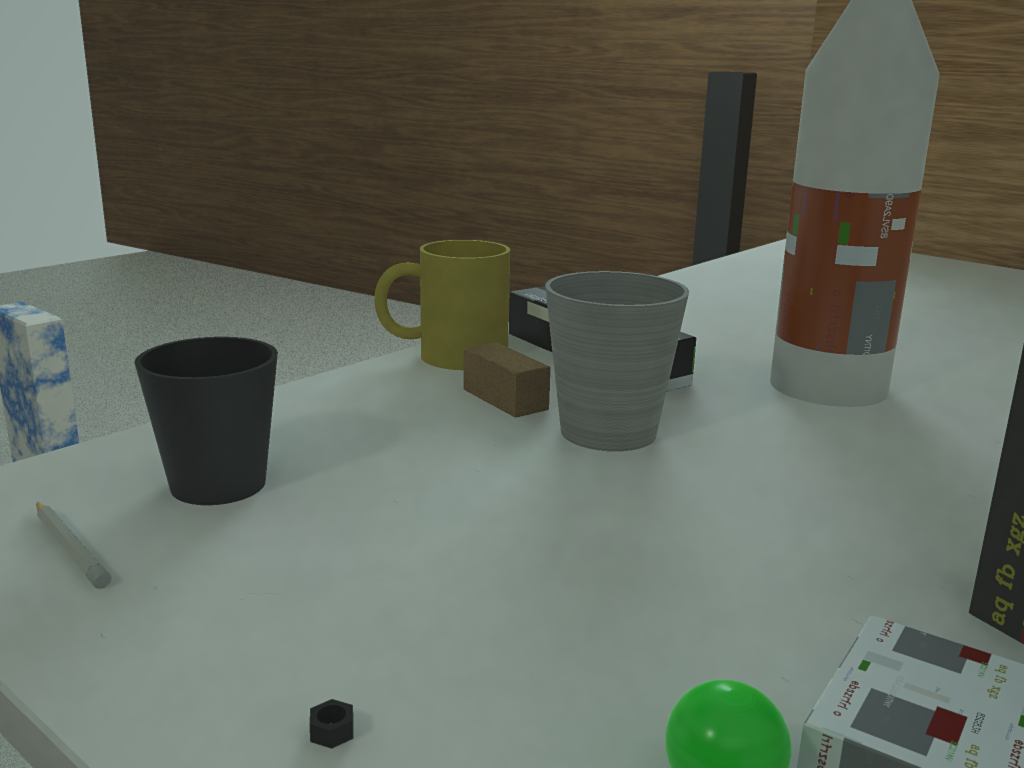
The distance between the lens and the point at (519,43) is 145.0 in.
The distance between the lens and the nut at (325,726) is 14.3 in.
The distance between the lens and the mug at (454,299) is 29.9 in.
